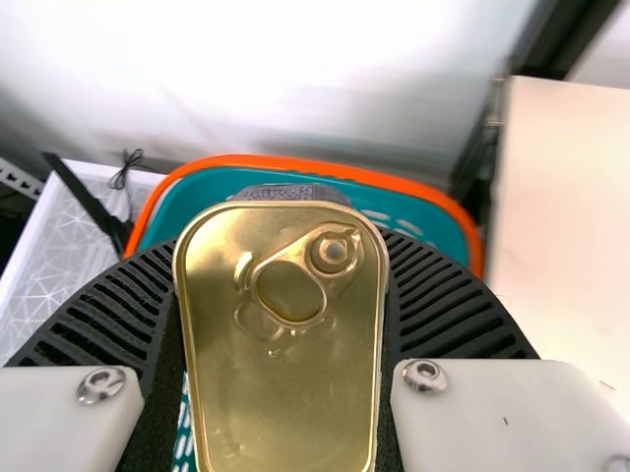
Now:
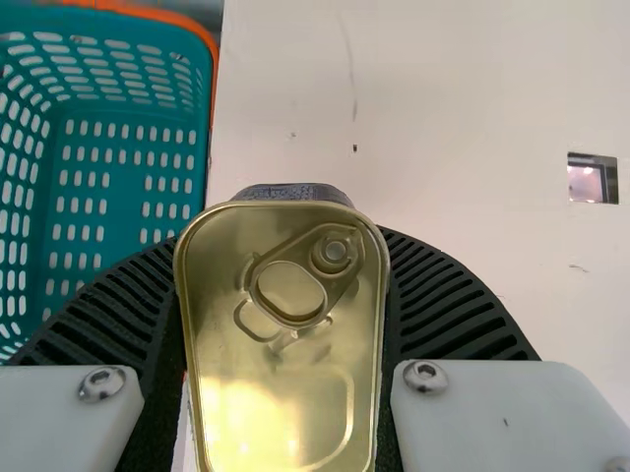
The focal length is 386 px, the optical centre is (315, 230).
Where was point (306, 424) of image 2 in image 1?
moved
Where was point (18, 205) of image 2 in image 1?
hidden
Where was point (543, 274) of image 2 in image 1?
out of view
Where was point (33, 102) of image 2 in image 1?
hidden
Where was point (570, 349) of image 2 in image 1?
out of view
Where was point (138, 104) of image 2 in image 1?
hidden
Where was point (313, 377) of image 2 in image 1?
moved
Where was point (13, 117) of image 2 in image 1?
hidden
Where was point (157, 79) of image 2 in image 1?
hidden
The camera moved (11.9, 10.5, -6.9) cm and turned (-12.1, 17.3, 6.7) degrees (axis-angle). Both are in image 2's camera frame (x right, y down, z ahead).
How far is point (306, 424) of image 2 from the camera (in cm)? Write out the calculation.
In image 1: it moved, so can't triangulate
Estimated depth ≈ 11.1 cm
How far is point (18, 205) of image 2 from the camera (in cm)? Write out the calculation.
In image 1: hidden, so can't triangulate
Estimated depth ≈ 46.2 cm
